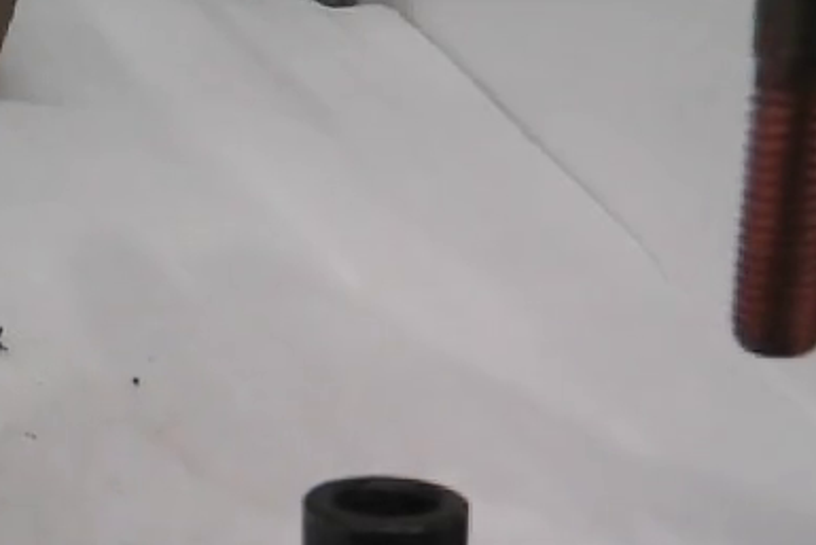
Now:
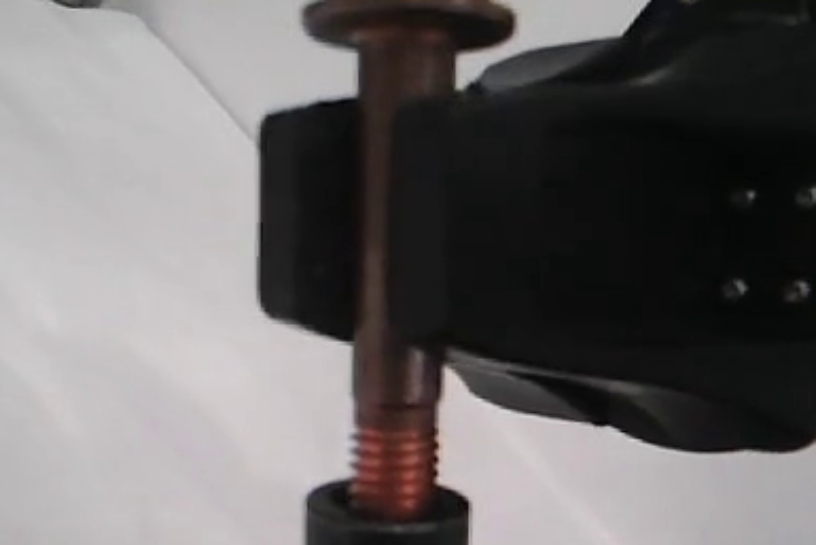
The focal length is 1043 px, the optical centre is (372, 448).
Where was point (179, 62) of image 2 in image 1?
[435, 49]
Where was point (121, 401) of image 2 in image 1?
[419, 345]
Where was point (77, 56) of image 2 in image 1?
[349, 52]
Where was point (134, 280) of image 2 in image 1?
[418, 243]
